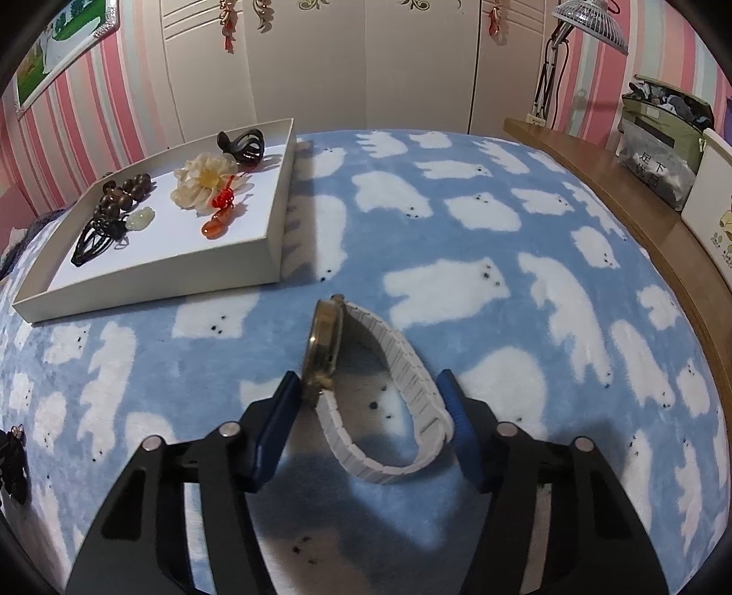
Question: Determine the distance from the point at x=373, y=299 to the point at x=142, y=437. Measure in cm. Round it.
Answer: 15 cm

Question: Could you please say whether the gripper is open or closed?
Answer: The gripper is open, with its two fingers apart.

Question: Is the blue bear-print blanket @ x=457, y=228 less than 9.5 cm from the camera?
Answer: No

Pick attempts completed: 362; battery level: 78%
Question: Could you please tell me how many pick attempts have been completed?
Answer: 362 pick attempts have been completed.

Question: If you stretched a string from the blue bear-print blanket @ x=457, y=228 straight to the point at x=239, y=332, how long would it be? Measure in cm. Round it.
Answer: 16 cm

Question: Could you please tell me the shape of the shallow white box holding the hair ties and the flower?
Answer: Rectangular with low sides

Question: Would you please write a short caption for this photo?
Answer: A watch with a pale strap stands between two gripper fingers on a blue and white bedspread.

